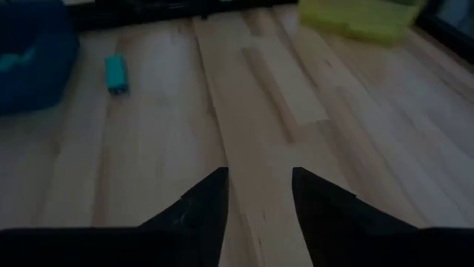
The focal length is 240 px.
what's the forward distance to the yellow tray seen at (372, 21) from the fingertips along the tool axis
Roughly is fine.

about 13 in

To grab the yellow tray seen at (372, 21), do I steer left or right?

right

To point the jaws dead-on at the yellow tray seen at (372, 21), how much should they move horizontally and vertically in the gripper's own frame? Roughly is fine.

8 in to the right, 4 in up

